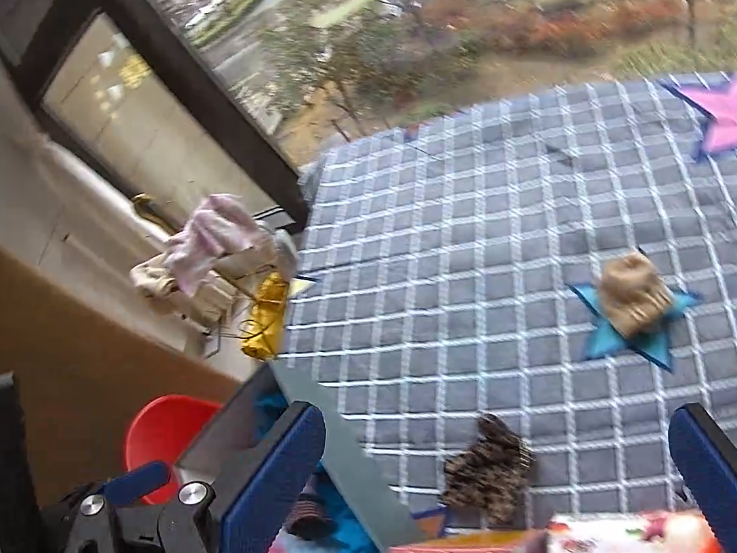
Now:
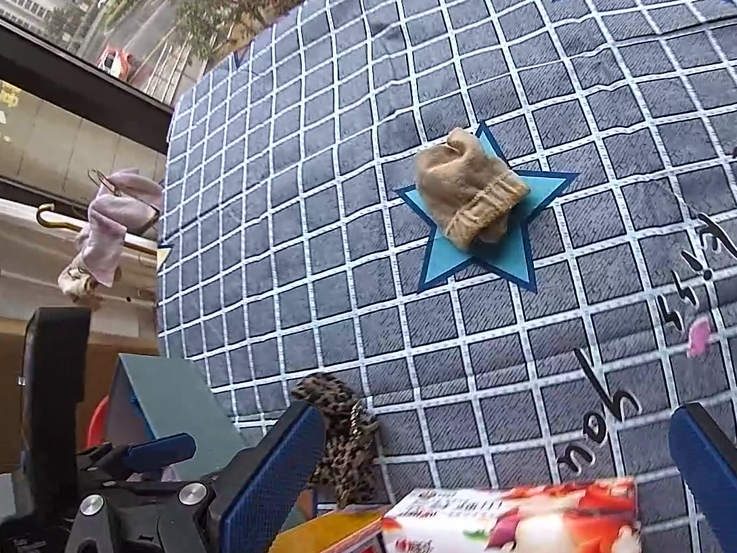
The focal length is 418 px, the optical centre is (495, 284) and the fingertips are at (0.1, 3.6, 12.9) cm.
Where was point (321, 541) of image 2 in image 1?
[497, 540]
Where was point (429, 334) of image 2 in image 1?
[588, 394]
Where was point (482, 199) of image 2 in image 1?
[652, 303]
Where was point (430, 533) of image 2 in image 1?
[594, 532]
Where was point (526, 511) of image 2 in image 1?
[669, 515]
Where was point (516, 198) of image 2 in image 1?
[668, 305]
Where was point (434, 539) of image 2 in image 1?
[598, 537]
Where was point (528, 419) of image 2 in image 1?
[657, 461]
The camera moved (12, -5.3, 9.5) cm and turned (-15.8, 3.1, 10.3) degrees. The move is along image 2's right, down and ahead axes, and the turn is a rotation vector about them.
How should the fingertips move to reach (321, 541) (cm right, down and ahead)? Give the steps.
In image 1: (497, 540)
Lens distortion: too large to triangulate
Depth ≈ 20.2 cm
Right of the camera ≈ -10.5 cm
Down from the camera ≈ 15.5 cm
From the fingertips = (right, down, depth) − fingertips = (-10.5, 15.5, 20.2) − (0.1, 3.6, 12.9) = (-10.6, 11.9, 7.3) cm
Between the fingers? no
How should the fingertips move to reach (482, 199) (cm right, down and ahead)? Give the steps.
In image 1: (652, 303)
Lens distortion: too large to triangulate
Depth ≈ 25.7 cm
Right of the camera = (x − centre x) × depth / focal length = (482 − 495) × 25.7 / 418 = -0.8 cm
Down from the camera = (y − centre y) × depth / focal length = (199 − 284) × 25.7 / 418 = -5.2 cm
From the fingertips = (right, down, depth) − fingertips = (-0.8, -5.2, 25.7) − (0.1, 3.6, 12.9) = (-0.9, -8.8, 12.8) cm
Between the fingers? no
